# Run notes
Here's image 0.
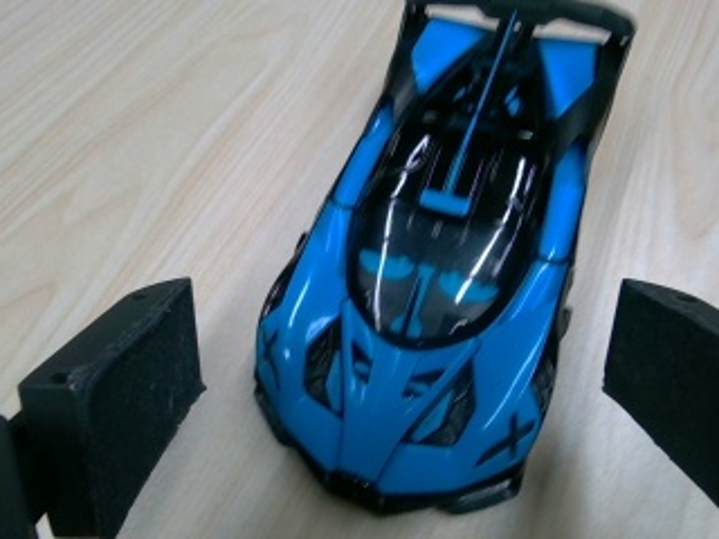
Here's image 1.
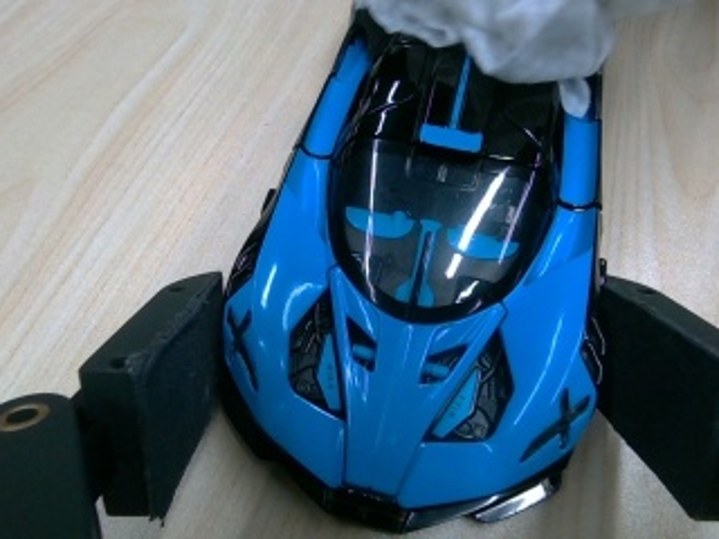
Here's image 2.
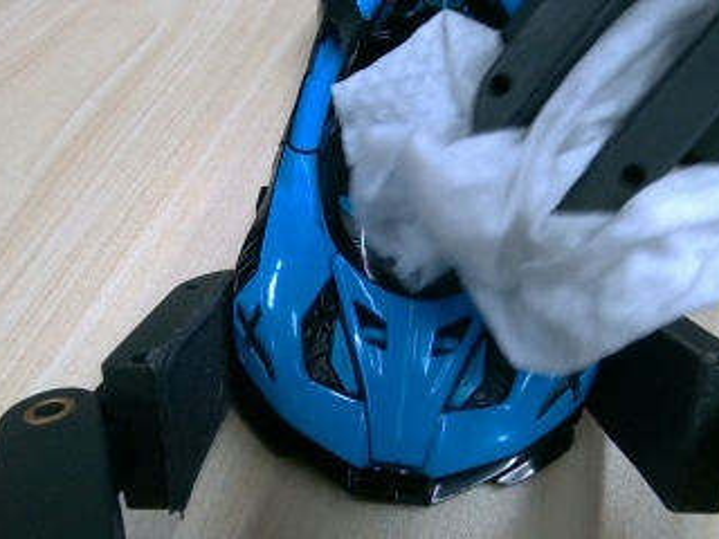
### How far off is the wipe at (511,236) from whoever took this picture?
Roughly 6.7 cm

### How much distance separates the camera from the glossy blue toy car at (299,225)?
Roughly 8.4 cm

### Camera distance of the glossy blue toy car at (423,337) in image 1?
Roughly 7.6 cm

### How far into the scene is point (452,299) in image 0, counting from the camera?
Roughly 11.2 cm

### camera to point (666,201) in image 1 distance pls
Roughly 12.4 cm

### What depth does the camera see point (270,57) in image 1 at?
Roughly 15.3 cm

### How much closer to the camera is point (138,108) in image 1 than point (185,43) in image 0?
6.3 cm

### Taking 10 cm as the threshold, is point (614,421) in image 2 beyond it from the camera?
No

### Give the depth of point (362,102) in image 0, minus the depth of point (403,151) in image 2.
11.2 cm

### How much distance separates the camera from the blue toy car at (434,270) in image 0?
Roughly 11.5 cm

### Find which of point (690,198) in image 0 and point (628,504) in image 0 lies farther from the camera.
Point (690,198) in image 0

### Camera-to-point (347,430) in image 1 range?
Roughly 7.4 cm

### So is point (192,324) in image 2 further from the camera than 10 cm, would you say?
No

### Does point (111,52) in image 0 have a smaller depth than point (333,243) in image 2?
No

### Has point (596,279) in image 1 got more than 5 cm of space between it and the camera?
Yes

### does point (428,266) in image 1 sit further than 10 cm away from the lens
No

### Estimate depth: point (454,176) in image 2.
Roughly 6.8 cm

